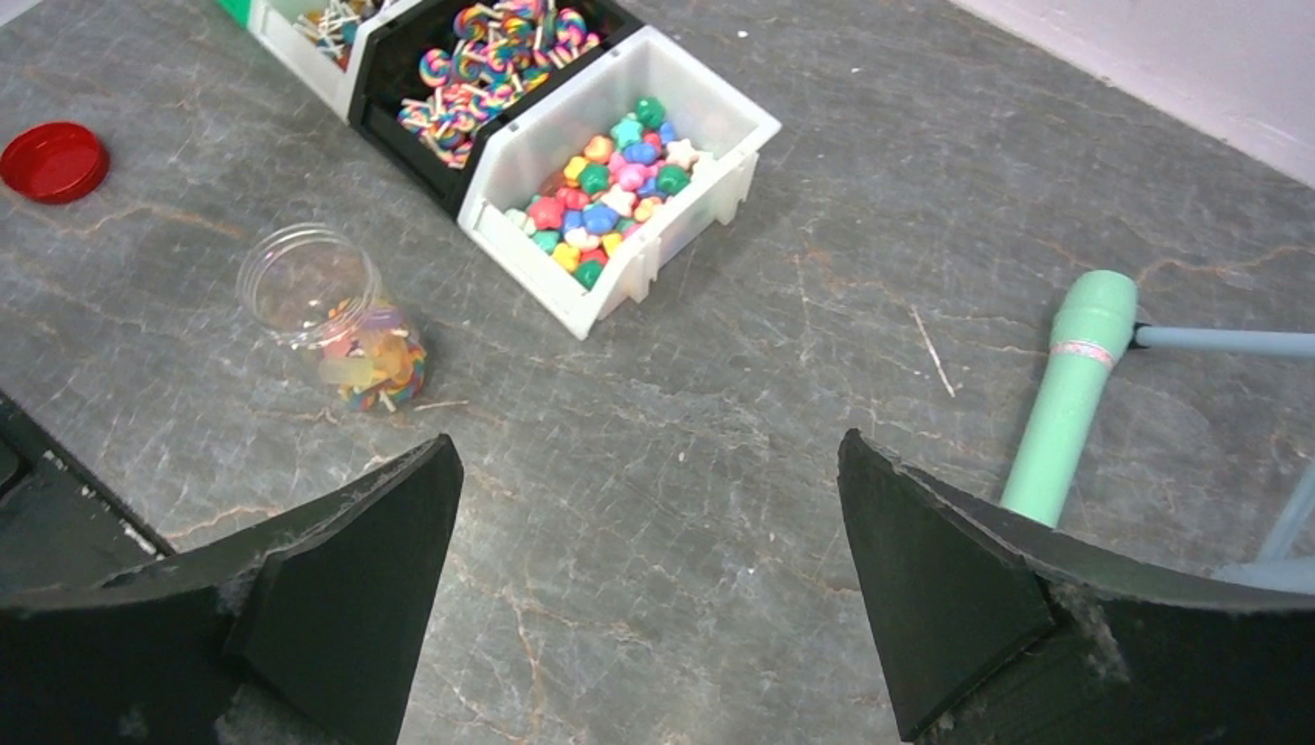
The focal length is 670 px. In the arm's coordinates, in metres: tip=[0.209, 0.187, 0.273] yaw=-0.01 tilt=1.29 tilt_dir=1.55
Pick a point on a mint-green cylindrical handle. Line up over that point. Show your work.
Mint-green cylindrical handle: pixel (1098, 311)
Where the gripper would land: (634, 581)
Error right in the image: about 0.295 m
Error up in the image: about 0.162 m
Image right, in the arm's axes = (cos(yaw), sin(yaw)) = (cos(-0.01), sin(-0.01)) = (1.000, -0.010)
Image up, in the arm's axes = (-sin(yaw), cos(yaw)) = (0.010, 1.000)
Move = error right * image right + error up * image up = 0.295 * (1.000, -0.010) + 0.162 * (0.010, 1.000) = (0.297, 0.159) m
New position = tip + move = (0.209, 0.187) + (0.297, 0.159) = (0.506, 0.346) m
Distance to move = sqrt(0.297^2 + 0.159^2) = 0.337 m
Lined up before moving (within 0.02 m)? 0.337 >= 0.02, so no
